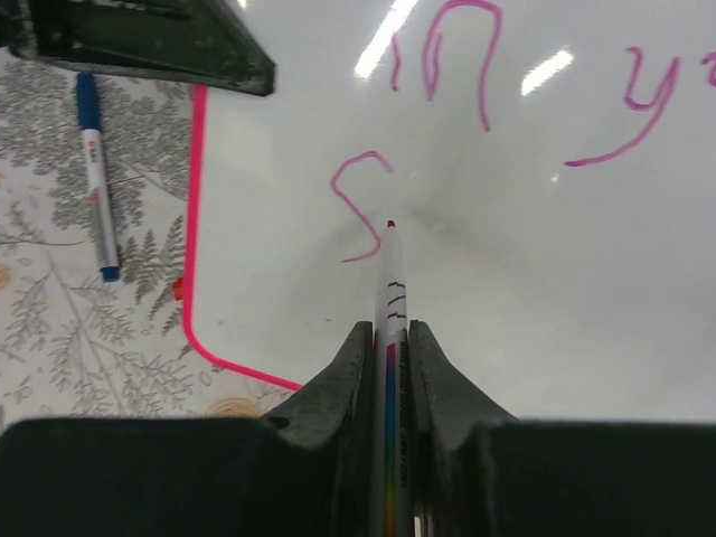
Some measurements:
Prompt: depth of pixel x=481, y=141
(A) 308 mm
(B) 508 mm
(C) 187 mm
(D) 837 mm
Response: (C)

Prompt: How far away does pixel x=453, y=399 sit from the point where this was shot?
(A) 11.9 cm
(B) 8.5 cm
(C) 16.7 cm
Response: (B)

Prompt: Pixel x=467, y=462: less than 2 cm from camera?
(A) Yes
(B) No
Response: (B)

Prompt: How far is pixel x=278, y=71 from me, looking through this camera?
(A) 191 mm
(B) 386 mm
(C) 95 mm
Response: (A)

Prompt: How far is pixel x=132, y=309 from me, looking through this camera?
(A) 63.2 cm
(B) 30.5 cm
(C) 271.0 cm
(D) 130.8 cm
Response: (B)

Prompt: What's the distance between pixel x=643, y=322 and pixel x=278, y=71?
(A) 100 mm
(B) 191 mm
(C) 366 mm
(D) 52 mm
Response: (B)

